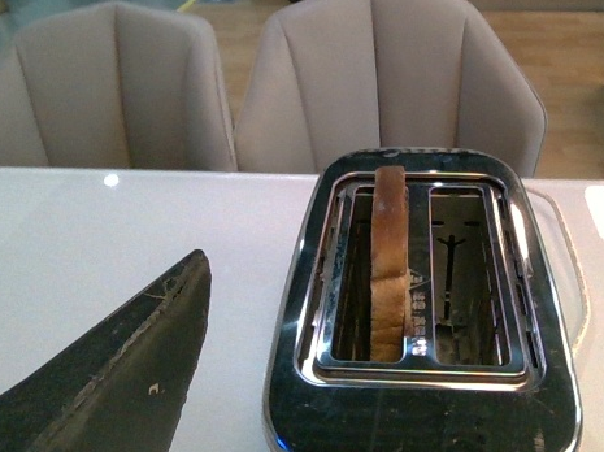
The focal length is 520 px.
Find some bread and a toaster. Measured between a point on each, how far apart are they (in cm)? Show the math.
Bread: at (390, 261), depth: about 27.2 cm
Toaster: at (418, 294), depth: about 28.7 cm
Gap across the image: about 2.7 cm
Depth gap = 28.7 - 27.2 = 1.5 cm
Straight-line distance = sqrt(gap across the image^2 + depth gap^2) = sqrt(2.7^2 + 1.5^2) = 3.1 cm
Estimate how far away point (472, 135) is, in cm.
89.8
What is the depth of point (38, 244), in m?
0.623
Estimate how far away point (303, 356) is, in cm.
25.8
